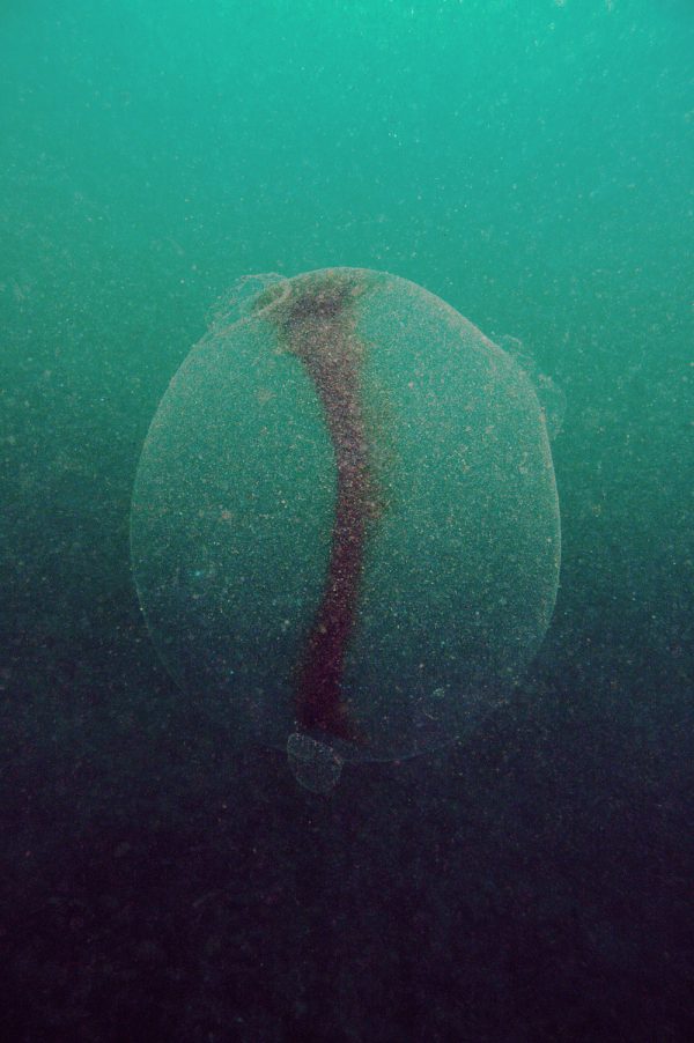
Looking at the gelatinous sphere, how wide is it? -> 29.8 inches
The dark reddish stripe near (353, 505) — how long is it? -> 31.2 inches
